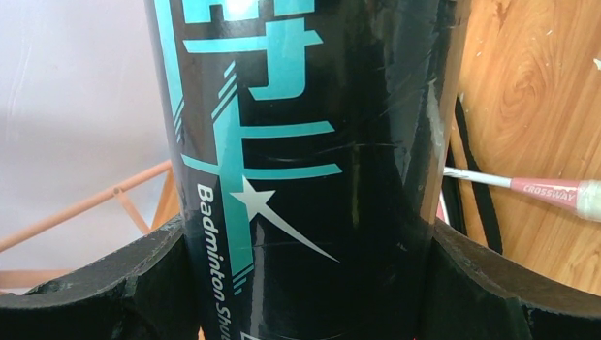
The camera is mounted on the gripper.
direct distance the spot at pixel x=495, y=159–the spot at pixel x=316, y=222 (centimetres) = 28.0
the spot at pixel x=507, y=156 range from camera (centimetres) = 31.2
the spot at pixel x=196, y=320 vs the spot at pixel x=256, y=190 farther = spot at pixel x=196, y=320
